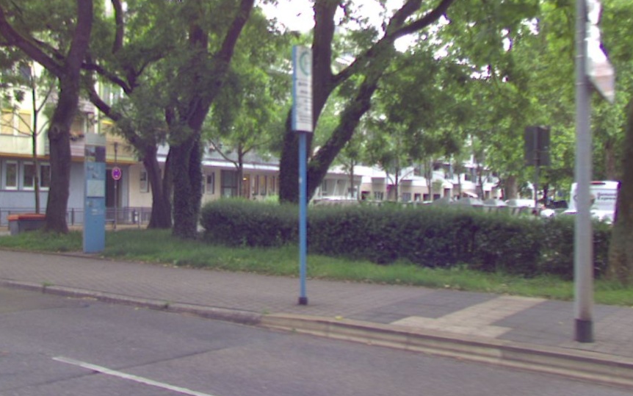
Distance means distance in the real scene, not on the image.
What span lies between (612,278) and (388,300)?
195 inches

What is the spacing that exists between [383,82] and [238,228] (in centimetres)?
796

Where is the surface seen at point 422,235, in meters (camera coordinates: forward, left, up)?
(14.96, -2.02, -0.71)

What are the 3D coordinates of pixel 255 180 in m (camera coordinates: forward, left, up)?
(64.93, 5.54, 1.51)

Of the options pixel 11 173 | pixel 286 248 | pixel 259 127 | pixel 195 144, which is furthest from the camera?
pixel 11 173

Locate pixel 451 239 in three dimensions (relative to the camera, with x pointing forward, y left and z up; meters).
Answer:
(14.90, -2.55, -0.76)

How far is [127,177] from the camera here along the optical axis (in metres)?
50.4

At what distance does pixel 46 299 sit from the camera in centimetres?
1081

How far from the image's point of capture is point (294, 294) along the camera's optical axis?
11.1 m

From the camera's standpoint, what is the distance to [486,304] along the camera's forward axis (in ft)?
33.3

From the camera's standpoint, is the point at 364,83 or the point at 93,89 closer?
the point at 364,83

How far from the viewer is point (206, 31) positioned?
1683 cm

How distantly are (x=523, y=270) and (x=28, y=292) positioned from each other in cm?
885

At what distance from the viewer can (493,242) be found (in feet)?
49.0

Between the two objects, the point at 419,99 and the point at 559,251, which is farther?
the point at 419,99

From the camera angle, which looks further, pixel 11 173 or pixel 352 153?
pixel 11 173

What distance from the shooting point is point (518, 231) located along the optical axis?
47.4 ft

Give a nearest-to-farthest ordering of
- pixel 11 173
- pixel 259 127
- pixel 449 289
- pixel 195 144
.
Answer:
pixel 449 289, pixel 195 144, pixel 259 127, pixel 11 173

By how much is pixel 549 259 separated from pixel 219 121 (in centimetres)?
1627

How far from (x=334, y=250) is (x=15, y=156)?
31086 millimetres

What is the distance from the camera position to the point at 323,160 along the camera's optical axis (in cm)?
2286

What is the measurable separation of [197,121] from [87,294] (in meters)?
9.26

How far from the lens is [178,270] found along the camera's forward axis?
46.8 feet
